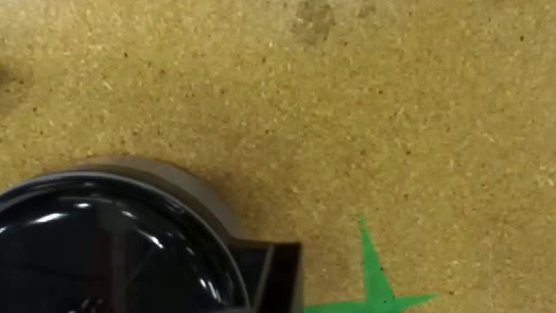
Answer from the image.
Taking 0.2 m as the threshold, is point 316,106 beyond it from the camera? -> yes
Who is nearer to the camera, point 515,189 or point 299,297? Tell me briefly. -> Point 299,297, by the look of it.
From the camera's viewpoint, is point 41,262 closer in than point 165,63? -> yes
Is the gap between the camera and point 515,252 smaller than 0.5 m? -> yes
